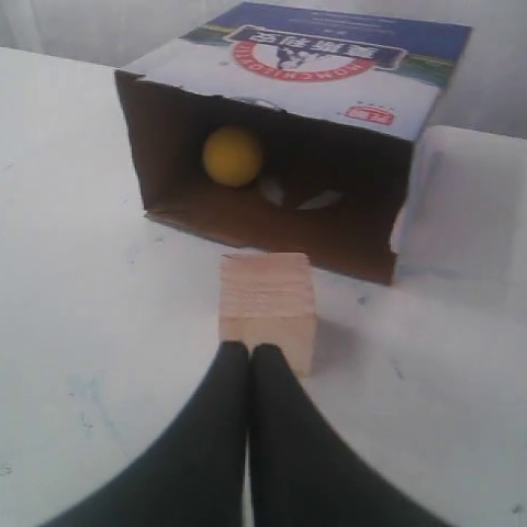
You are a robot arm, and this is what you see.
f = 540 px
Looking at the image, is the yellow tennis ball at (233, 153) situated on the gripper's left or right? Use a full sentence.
To bring the tool in line with the yellow tennis ball at (233, 153), nudge it left.
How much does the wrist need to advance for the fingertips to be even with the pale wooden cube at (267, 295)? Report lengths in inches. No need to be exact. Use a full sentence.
The pale wooden cube at (267, 295) lies ahead of the gripper tips, along the gripper axis, by 8 inches.
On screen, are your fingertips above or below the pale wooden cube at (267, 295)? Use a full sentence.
The fingertips appear below the pale wooden cube at (267, 295) in the image.
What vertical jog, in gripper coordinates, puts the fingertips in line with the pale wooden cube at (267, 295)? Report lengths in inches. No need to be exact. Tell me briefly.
Shift 3 inches down.
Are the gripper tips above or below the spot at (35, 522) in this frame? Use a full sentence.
The gripper tips appear above the spot at (35, 522) in the frame.
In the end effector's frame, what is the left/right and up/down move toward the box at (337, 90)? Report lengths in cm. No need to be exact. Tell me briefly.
Go 7 centimeters to the right and 4 centimeters up.
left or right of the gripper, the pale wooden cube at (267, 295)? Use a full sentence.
With respect to the fingers, the pale wooden cube at (267, 295) is located on the right.
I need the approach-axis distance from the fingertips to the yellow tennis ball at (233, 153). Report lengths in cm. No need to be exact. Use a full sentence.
To be level with the yellow tennis ball at (233, 153), the gripper must still advance 41 centimeters.
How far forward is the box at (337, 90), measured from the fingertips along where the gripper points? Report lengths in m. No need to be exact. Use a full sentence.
The along-axis distance from the fingertips to the box at (337, 90) works out to 0.32 meters.
